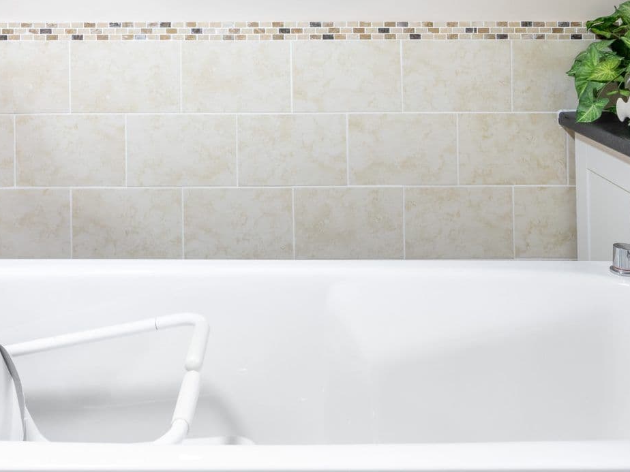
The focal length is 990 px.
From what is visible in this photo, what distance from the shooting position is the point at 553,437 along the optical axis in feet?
6.49

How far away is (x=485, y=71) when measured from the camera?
276cm

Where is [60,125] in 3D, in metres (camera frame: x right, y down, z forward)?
(-0.72, -0.31, 2.73)

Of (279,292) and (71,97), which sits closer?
(279,292)

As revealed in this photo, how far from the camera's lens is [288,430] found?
6.92 feet

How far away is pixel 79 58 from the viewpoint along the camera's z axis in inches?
106

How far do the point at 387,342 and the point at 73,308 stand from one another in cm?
67

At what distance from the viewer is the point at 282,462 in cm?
109

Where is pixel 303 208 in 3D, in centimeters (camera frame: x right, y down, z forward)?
(-3, -8, 280)

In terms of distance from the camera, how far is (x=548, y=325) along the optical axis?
6.58ft

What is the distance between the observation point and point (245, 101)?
274 cm

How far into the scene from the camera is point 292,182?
278 cm

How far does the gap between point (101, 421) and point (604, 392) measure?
1.02 metres

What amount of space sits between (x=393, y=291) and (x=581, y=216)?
89 cm

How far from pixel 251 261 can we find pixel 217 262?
0.07 m

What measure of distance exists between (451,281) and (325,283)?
0.26 m

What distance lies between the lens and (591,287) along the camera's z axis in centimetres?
198

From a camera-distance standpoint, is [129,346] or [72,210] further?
[72,210]

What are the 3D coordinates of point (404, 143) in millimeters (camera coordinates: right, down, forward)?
(250, -264, 2780)

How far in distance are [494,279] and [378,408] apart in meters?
0.36
